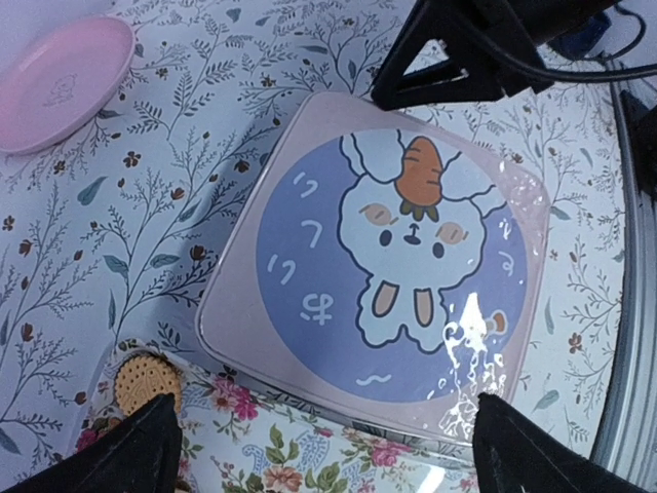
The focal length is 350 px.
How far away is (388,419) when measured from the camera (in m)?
0.16

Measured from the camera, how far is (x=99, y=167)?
0.845ft

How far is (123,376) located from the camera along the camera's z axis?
0.632ft

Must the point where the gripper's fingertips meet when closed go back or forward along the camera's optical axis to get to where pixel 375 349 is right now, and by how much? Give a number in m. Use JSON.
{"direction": "forward", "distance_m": 0.074}

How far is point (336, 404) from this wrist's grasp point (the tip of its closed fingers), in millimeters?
68

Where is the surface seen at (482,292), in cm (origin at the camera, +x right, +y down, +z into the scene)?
(9.1, 2.9, 18.7)

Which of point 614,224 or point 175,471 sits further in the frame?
point 614,224

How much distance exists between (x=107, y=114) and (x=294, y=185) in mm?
230

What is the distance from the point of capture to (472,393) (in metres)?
0.17

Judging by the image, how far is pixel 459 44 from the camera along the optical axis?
0.496 feet

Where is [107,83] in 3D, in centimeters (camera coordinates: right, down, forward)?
(-22.1, -16.0, 28.4)

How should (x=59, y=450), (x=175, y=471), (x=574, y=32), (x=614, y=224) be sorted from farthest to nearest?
(x=614, y=224) > (x=59, y=450) > (x=574, y=32) > (x=175, y=471)

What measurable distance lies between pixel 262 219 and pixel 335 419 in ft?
0.42

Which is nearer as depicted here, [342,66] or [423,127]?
[423,127]

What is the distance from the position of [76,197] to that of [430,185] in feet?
0.92

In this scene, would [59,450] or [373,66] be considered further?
[373,66]

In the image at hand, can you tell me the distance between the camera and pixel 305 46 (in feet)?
1.07

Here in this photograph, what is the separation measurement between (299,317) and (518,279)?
13.5 centimetres

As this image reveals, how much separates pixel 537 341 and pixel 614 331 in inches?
4.09

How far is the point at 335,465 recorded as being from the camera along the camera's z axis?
195 millimetres

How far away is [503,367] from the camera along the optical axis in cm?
17.3

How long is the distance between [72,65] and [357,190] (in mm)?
365

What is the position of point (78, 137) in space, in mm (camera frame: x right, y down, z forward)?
(-235, -100, 267)

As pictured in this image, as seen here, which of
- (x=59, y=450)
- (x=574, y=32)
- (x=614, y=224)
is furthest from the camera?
(x=614, y=224)

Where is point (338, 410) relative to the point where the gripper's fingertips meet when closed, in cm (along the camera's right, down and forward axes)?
(0.6, 3.0, 6.2)

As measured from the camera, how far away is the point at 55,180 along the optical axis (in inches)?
9.85

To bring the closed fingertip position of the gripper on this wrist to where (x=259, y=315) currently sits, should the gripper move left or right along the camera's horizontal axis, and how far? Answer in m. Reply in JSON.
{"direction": "left", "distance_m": 0.032}
